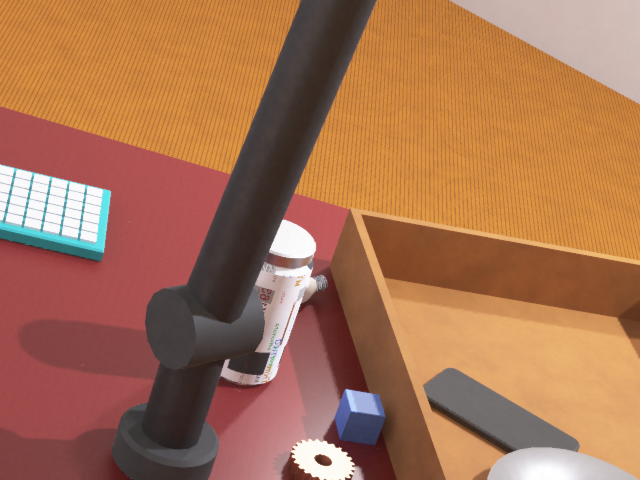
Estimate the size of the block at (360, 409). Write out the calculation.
True size ≈ 4.7 cm
Opposite edges: (355, 441), (364, 392)
Apparent size = √((364 - 355)² + (441 - 392)²) = 50 px
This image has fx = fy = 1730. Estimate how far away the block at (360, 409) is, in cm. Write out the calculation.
Depth = focal length · true size / apparent size = 1730 · 4.7 / 50 = 162.6 cm
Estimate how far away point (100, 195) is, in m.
1.83
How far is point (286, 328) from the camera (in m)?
1.61
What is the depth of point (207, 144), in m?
4.05
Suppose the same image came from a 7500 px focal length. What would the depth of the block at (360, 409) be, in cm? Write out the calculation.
Depth = focal length · true size / apparent size = 7500 · 4.7 / 50 = 705.0 cm
